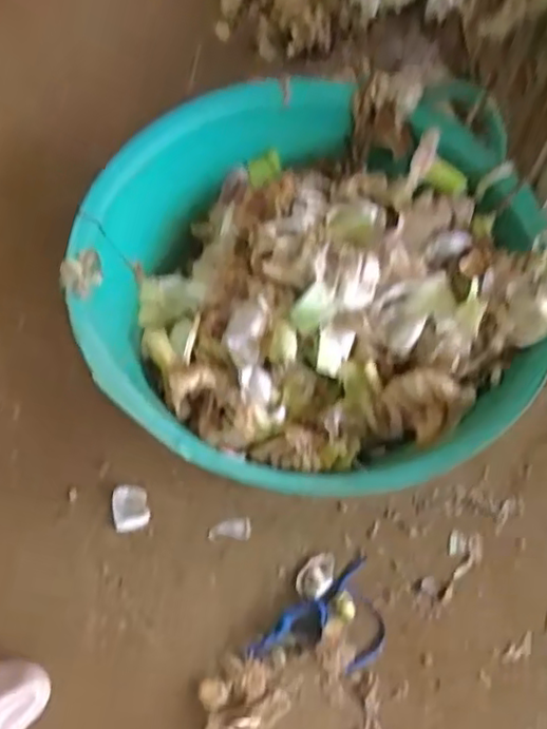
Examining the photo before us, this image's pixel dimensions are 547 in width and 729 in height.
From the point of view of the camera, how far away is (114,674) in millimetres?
774

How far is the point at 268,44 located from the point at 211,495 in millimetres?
771

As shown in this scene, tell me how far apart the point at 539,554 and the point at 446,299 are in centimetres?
33.4

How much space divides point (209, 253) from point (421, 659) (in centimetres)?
57.4

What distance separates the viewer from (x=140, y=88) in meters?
1.47

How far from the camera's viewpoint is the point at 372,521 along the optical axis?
2.898 ft

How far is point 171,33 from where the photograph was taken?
134.0cm

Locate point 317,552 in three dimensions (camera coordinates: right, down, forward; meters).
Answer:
(0.054, 0.235, 0.854)

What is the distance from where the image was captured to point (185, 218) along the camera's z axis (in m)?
1.04

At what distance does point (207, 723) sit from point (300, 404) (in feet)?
1.30

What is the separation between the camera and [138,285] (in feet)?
3.10

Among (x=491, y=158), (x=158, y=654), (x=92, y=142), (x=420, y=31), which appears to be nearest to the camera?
(x=158, y=654)

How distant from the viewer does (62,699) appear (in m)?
0.76

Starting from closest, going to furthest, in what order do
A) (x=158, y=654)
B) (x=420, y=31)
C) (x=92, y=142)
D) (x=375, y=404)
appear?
(x=158, y=654) → (x=375, y=404) → (x=420, y=31) → (x=92, y=142)

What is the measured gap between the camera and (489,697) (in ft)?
2.58

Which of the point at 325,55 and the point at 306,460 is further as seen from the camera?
the point at 325,55

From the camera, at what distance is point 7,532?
877mm

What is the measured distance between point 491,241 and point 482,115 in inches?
6.51

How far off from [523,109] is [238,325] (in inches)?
21.15

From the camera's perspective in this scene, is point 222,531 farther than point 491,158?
No

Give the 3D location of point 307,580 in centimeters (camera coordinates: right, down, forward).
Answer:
(4.1, 26.3, 82.7)

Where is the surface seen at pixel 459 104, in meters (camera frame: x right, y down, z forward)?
(0.232, -0.325, 0.940)

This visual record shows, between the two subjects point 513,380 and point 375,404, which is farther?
point 375,404
